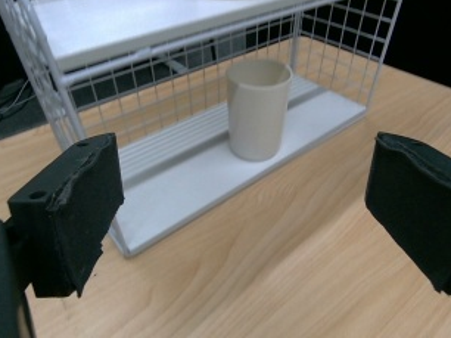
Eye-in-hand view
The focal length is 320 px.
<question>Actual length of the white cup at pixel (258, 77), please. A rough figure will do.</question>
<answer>Around 12 cm</answer>
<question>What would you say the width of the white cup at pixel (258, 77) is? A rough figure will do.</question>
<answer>Around 6 cm</answer>
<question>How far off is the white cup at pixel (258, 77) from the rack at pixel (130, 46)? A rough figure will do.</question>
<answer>Around 21 cm</answer>
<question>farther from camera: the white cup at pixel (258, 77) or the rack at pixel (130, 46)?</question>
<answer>The white cup</answer>
